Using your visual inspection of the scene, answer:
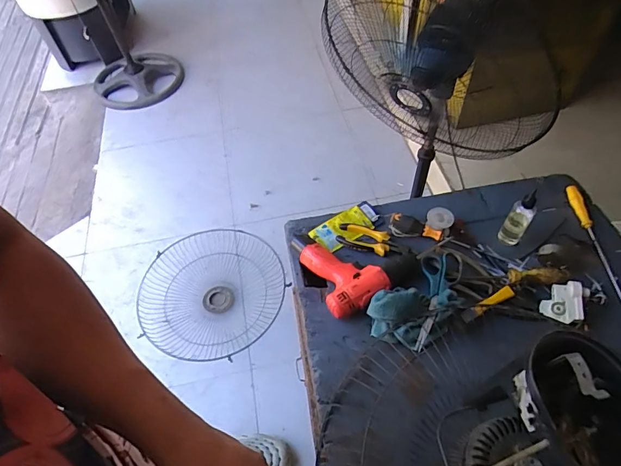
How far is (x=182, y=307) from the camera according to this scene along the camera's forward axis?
1535 mm

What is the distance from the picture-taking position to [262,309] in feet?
4.860

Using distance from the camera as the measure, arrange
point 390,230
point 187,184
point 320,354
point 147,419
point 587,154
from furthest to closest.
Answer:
1. point 187,184
2. point 587,154
3. point 390,230
4. point 320,354
5. point 147,419

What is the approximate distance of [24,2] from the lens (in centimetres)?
219.9

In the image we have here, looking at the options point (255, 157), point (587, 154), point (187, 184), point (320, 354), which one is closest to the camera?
point (320, 354)

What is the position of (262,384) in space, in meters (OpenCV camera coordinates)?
(-0.156, 0.494, 1.347)

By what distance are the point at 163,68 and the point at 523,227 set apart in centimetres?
245.0

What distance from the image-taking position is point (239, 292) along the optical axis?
61.53 inches

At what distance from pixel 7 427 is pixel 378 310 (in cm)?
54.7

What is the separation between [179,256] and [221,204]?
378 millimetres

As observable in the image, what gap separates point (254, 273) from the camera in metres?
1.581

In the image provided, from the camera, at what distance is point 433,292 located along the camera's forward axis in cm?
74.2

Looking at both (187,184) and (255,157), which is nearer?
(187,184)

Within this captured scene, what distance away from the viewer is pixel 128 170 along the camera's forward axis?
205.0 centimetres

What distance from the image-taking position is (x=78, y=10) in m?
2.185

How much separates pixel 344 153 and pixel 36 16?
1.853 meters

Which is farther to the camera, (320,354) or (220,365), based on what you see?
(220,365)

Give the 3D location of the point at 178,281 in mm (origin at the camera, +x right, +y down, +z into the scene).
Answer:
(-515, 190, 1606)

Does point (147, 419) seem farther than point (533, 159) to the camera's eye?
No

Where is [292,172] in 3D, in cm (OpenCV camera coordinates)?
(-9.2, -30.5, 208.8)

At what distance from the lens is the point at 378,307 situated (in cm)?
70.5

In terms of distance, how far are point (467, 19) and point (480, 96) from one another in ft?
3.335

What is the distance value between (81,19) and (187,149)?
0.959m
